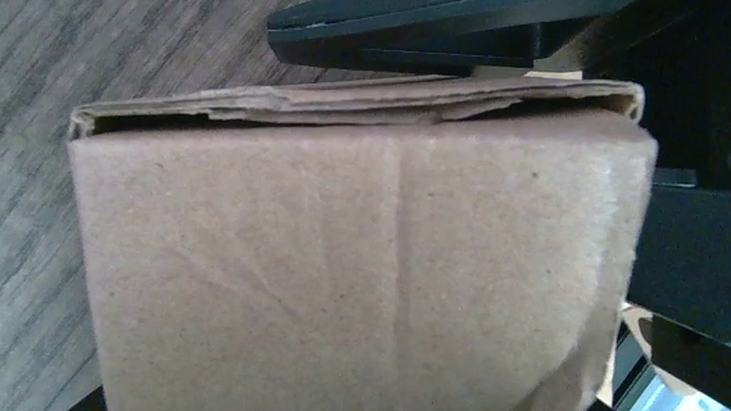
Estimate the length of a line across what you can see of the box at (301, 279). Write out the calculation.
Actual size ≈ 6.0 cm
Opposite edges: (88, 279), (627, 279)
Apparent size = 627 - 88 = 539 px
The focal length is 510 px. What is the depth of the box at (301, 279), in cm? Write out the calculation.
Distance = focal length × actual size / apparent size = 510 × 6.0 / 539 = 5.7 cm
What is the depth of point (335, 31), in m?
0.09
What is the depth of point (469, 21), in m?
0.08
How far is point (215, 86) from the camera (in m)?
0.15
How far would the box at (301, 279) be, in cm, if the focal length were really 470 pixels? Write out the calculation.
Distance = focal length × actual size / apparent size = 470 × 6.0 / 539 = 5.2 cm
